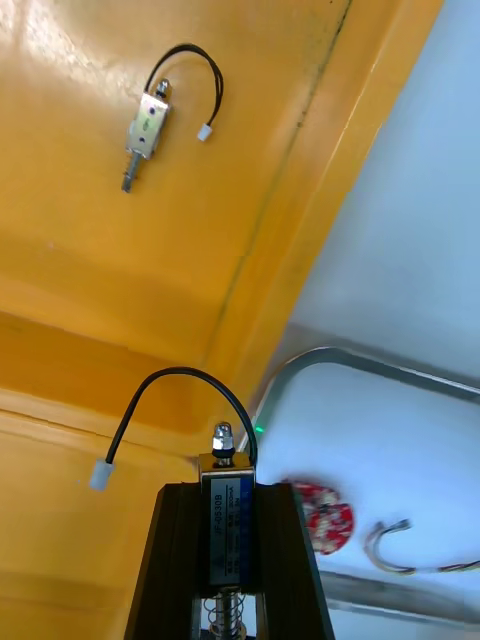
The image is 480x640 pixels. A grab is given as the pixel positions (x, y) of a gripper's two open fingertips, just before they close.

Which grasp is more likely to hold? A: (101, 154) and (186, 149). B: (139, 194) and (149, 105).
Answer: A

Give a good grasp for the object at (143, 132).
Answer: [[113, 124], [176, 153]]

